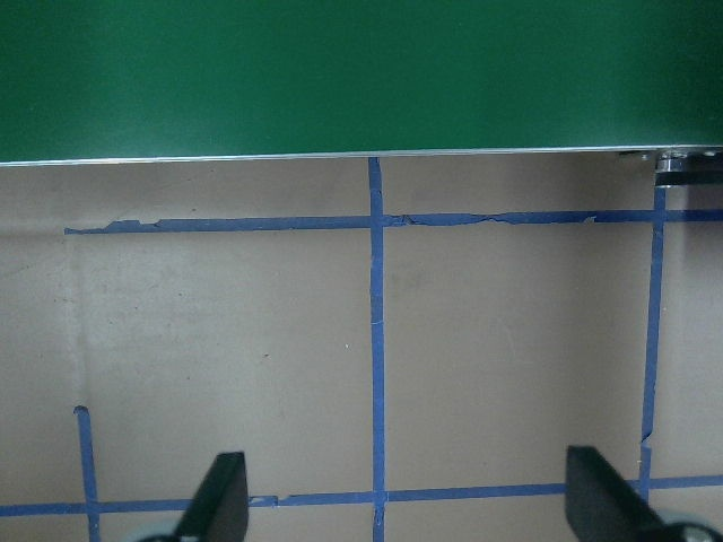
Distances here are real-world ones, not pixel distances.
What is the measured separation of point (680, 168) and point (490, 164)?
138 millimetres

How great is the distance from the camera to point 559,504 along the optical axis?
470mm

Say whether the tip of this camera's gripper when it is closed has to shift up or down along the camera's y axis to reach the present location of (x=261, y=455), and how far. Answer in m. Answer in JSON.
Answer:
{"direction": "down", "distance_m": 0.100}

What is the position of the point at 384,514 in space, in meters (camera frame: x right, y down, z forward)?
(0.019, 0.214, 0.464)

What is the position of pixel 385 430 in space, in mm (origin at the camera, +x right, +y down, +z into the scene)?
(20, 137, 453)

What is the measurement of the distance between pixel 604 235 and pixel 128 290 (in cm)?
39.6

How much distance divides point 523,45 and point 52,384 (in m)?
0.447

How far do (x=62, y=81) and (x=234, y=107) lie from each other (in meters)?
0.112

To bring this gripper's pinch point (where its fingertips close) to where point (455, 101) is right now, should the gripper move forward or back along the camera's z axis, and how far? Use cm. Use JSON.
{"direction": "forward", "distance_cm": 18.8}

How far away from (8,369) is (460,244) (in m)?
0.387

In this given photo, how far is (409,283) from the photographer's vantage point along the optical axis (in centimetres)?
43.6

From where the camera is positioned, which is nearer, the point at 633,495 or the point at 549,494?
the point at 633,495

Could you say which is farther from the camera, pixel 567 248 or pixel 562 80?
pixel 567 248

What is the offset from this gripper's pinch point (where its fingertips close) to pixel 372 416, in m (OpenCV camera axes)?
(-0.004, 0.066, 0.290)

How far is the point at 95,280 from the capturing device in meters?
0.424

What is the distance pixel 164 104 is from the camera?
0.341 metres

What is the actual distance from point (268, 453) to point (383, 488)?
0.346ft

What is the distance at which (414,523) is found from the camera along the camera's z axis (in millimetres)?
466

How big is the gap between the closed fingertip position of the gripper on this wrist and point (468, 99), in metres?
0.262

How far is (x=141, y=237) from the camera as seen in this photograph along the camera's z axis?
421mm

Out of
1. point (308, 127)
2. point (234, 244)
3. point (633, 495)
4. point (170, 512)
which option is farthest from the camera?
point (170, 512)

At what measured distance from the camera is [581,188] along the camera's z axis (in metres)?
0.432

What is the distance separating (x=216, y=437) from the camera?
0.447 metres

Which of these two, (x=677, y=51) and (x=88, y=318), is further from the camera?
(x=88, y=318)

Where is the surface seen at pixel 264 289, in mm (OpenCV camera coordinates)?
(-81, 14, 432)

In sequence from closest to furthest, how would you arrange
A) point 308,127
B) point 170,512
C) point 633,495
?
point 633,495 < point 308,127 < point 170,512

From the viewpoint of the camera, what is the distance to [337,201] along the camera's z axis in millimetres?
424
